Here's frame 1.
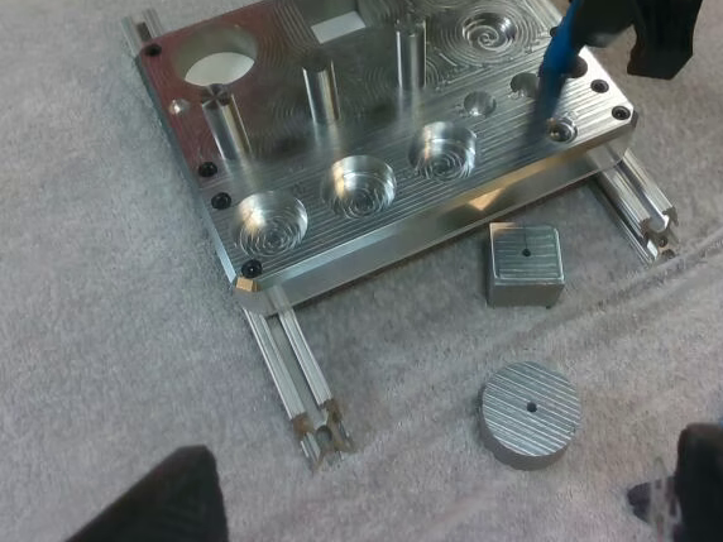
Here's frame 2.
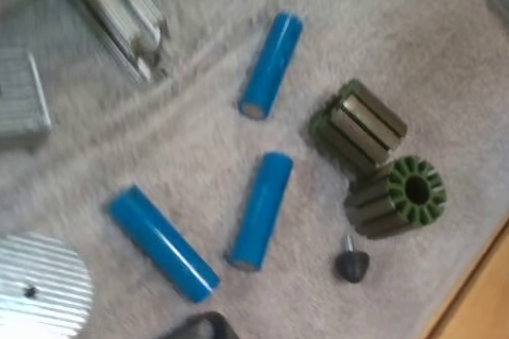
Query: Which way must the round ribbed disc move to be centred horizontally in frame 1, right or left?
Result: Left
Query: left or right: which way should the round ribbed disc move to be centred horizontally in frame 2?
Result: Right
